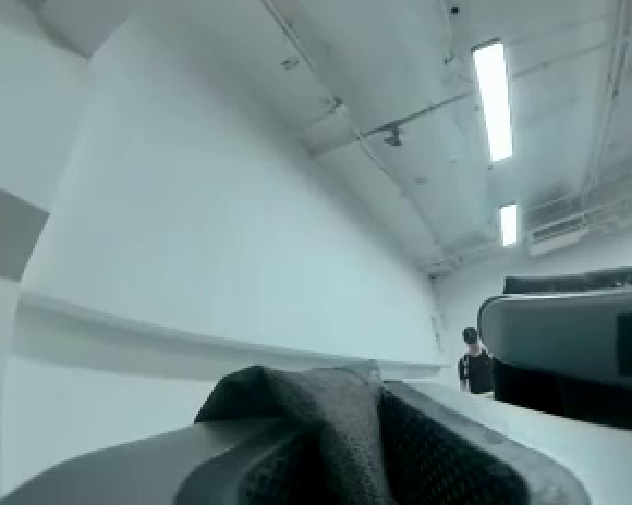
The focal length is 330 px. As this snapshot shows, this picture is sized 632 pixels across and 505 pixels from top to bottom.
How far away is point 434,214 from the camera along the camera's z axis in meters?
3.784

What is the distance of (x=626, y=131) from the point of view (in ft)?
8.597

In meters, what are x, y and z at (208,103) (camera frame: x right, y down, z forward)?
(-0.590, -0.782, 1.649)

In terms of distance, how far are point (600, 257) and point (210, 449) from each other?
18.798 ft

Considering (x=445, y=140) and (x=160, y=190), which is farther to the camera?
(x=445, y=140)

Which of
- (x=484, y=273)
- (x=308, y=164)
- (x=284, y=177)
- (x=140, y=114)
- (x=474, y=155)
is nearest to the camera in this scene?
(x=140, y=114)

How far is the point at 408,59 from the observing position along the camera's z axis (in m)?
2.075

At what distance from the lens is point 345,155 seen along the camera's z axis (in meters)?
2.697

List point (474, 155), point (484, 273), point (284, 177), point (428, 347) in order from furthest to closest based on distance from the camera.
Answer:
point (484, 273)
point (428, 347)
point (474, 155)
point (284, 177)

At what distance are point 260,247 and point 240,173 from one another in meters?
0.416

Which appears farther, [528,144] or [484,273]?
[484,273]

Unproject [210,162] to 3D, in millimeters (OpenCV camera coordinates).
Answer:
(-521, -433, 1566)

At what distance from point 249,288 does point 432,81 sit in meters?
2.025

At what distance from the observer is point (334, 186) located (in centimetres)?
287.8

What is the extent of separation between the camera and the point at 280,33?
5.724 ft

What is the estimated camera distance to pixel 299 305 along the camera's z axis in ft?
6.155

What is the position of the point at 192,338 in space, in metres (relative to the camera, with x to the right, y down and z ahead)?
(-0.497, 0.346, 1.306)

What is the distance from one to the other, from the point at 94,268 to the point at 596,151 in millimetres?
4541

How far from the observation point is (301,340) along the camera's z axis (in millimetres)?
1787

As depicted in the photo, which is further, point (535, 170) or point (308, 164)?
point (535, 170)

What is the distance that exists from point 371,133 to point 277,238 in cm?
121.0

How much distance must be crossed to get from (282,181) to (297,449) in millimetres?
2102

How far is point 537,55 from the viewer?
78.72 inches
